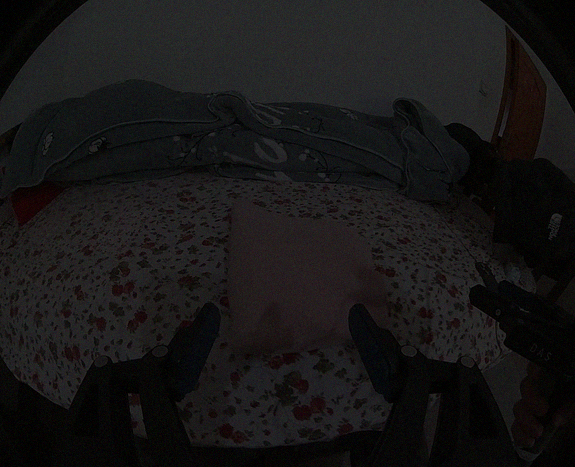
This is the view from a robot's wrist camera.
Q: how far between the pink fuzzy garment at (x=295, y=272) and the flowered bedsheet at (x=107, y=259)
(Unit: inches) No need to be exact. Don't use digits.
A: Thirteen inches.
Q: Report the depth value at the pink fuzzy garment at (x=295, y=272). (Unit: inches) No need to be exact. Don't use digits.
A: Ten inches.
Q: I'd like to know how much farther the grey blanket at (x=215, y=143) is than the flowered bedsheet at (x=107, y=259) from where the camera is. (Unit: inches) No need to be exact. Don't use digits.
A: Nine inches.
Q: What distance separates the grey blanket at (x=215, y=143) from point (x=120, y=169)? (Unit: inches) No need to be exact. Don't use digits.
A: Twelve inches.
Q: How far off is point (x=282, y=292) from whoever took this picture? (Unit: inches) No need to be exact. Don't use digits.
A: Nine inches.
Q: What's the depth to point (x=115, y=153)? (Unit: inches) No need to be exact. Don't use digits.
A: Seventeen inches.
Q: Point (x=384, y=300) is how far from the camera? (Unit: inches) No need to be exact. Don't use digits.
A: Ten inches.
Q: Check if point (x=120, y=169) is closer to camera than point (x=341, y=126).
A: Yes.
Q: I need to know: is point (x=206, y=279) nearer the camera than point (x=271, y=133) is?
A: Yes.
